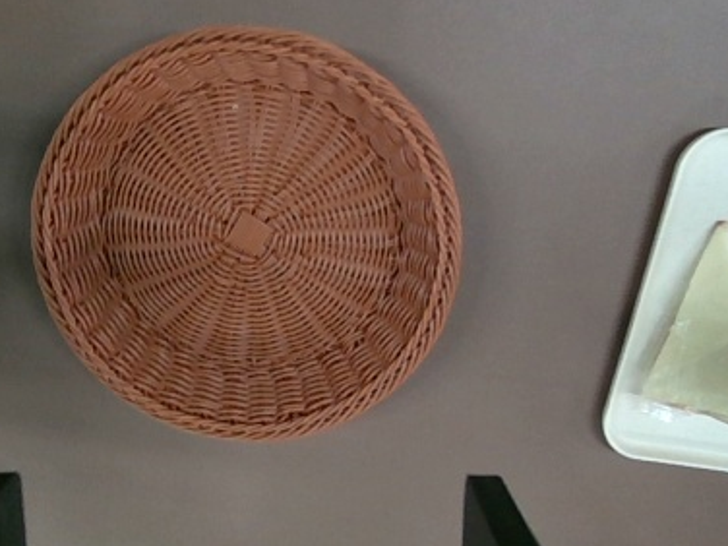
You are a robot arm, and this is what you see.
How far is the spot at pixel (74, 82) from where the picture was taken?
51.9cm
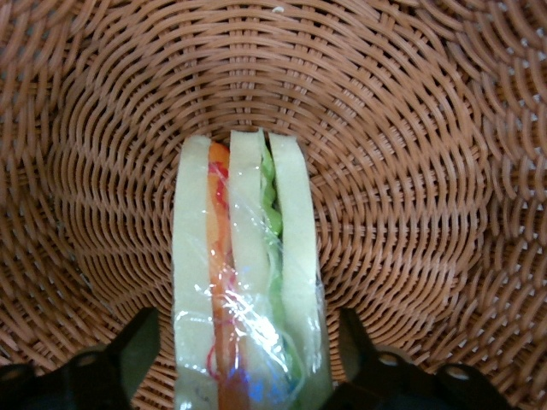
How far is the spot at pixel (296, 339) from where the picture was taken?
10.4cm
